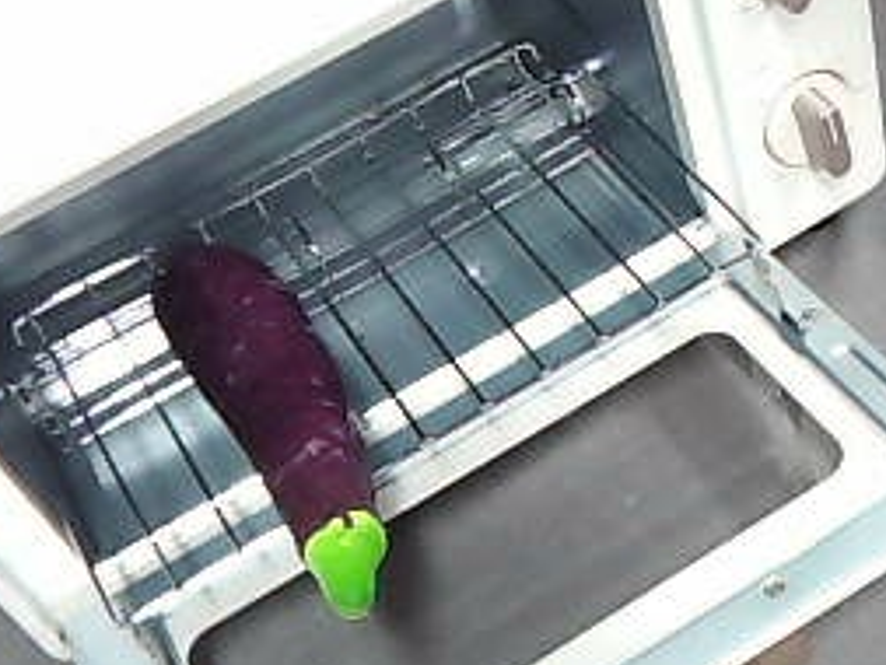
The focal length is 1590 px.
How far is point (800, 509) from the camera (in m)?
0.523
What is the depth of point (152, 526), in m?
0.566
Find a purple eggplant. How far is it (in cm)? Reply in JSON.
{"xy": [243, 334], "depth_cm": 52.6}
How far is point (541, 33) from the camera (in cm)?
66.7
